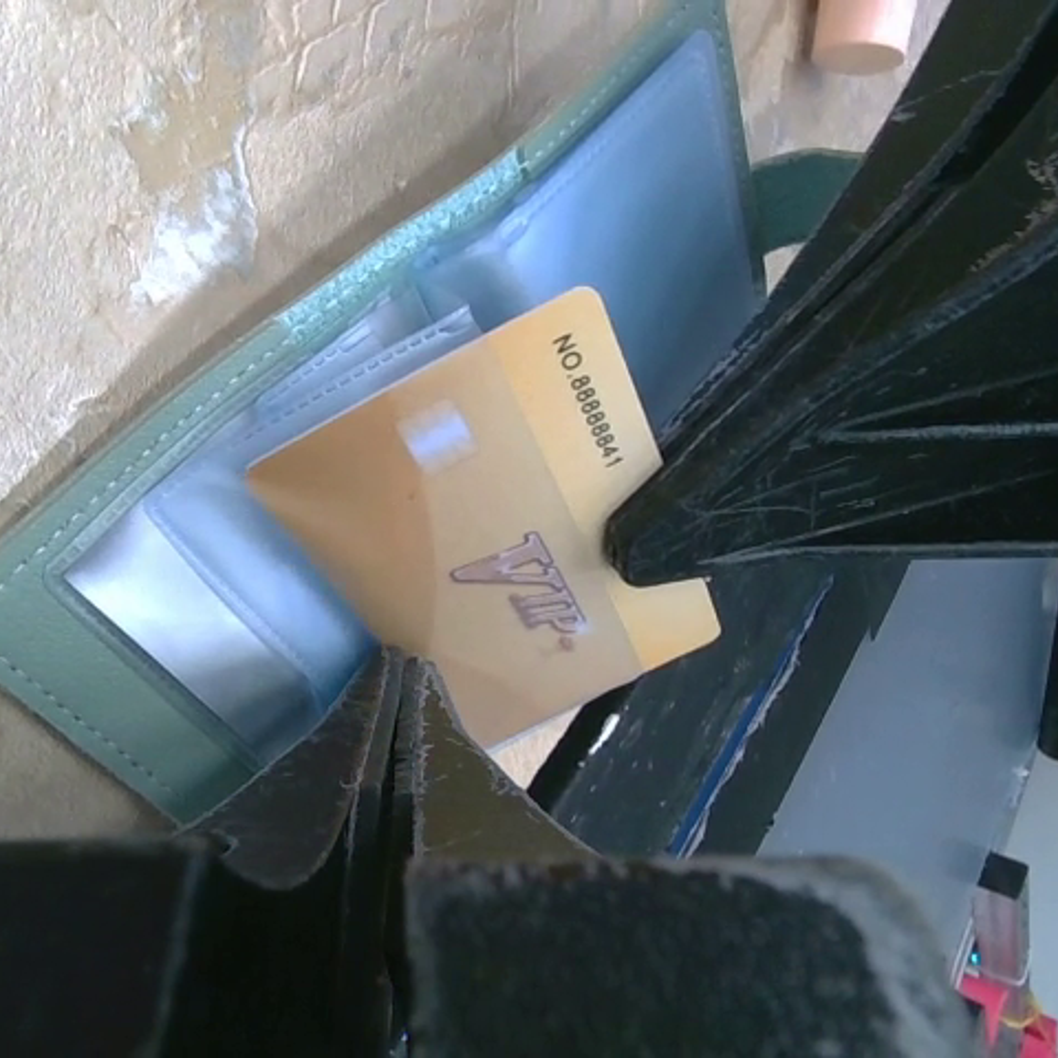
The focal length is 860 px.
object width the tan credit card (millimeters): 54
